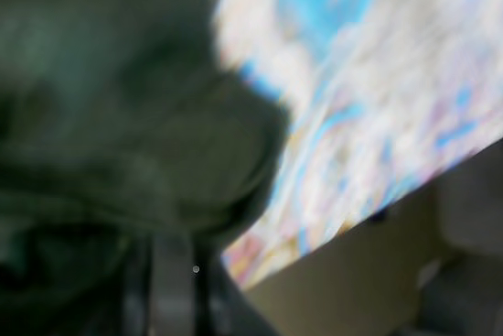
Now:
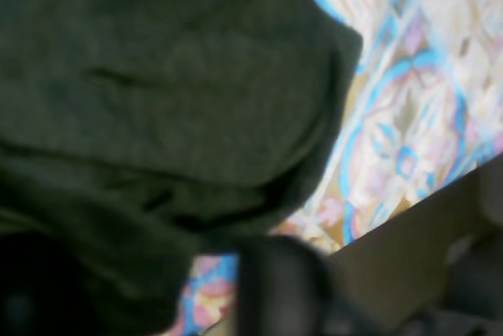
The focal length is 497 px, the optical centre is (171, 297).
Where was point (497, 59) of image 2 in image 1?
[412, 110]
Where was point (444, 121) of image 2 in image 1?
[375, 157]
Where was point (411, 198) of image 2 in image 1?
[354, 216]
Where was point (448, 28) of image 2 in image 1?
[368, 90]
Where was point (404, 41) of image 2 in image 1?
[335, 101]
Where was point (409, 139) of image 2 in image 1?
[348, 171]
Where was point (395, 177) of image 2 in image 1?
[339, 200]
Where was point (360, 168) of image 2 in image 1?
[310, 193]
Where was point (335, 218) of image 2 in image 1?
[292, 232]
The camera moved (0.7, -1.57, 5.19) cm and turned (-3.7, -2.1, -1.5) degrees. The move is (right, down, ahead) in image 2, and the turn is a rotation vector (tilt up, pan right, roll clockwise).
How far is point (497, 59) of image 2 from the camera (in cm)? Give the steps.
Match in image 1: (412, 110)
Lens distortion: small
Corrected for the turn = (412, 110) rotated by (3.7, 2.1, 1.5) degrees = (447, 75)
Shift in x = 447 - 497 = -50 px
Pixels from centre = 447 - 171 = 276 px
Depth = (focal length * move right - pixels from centre * move ahead) / shift = (497 * 0.7 - 276 * 5.19) / (-50) = (347.9 - 1432.44) / (-50) = -1084.54 / (-50) = 21.7 cm
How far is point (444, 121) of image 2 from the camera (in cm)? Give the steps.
Match in image 1: (375, 157)
Lens distortion: small
Corrected for the turn = (375, 157) rotated by (3.7, 2.1, 1.5) degrees = (405, 125)
Shift in x = 405 - 444 = -39 px
Pixels from centre = 405 - 171 = 234 px
Depth = (focal length * move right - pixels from centre * move ahead) / shift = (497 * 0.7 - 234 * 5.19) / (-39) = (347.9 - 1214.46) / (-39) = -866.56 / (-39) = 22.2 cm
